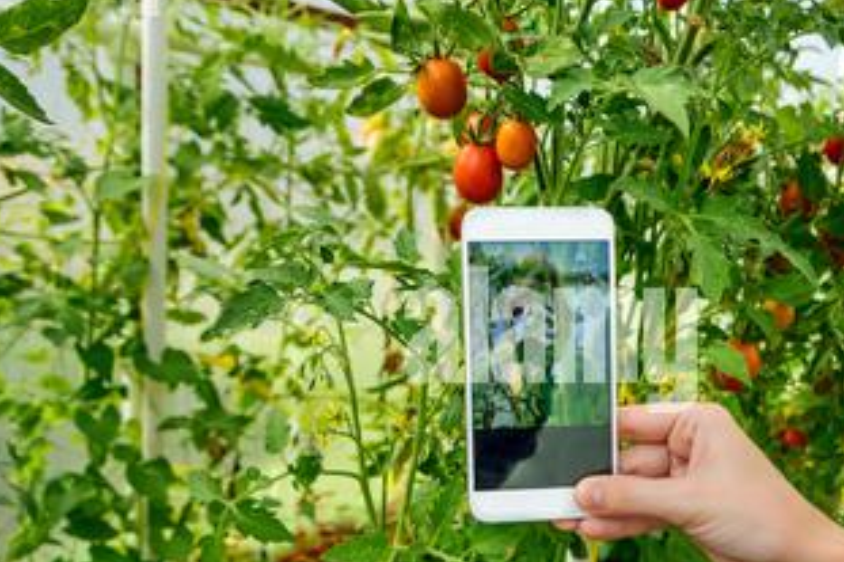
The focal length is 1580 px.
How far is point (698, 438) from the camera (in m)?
0.702
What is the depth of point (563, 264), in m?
0.714
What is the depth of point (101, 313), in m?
1.054
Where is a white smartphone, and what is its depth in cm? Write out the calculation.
Location: (538, 357)
Endpoints: (533, 519), (541, 210)
Size in pixels = √((541 − 533)² + (519 − 210)²) = 309 px
Actual size ≈ 13.9 cm
Distance from the camera = focal length × actual size / size in pixels = 1580 × 13.9 / 309 = 71.1 cm
